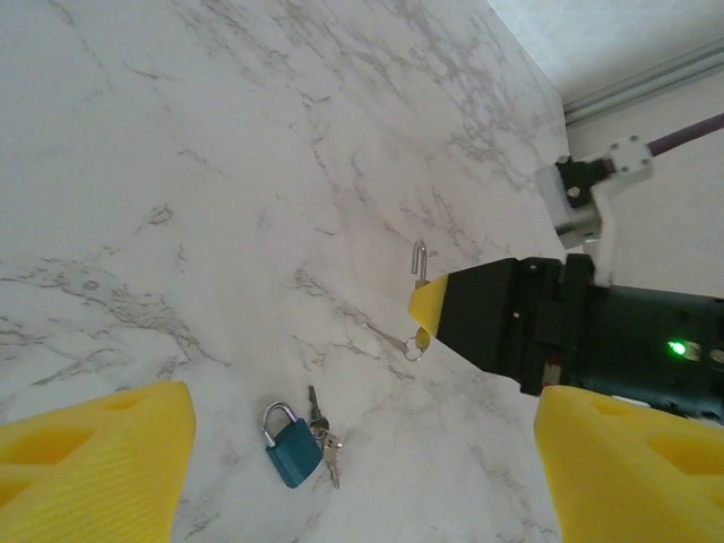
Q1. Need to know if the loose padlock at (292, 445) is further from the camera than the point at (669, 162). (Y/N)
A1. N.

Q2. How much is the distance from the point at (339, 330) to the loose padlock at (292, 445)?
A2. Around 0.077 m.

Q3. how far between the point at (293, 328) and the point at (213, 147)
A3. Around 0.107 m.

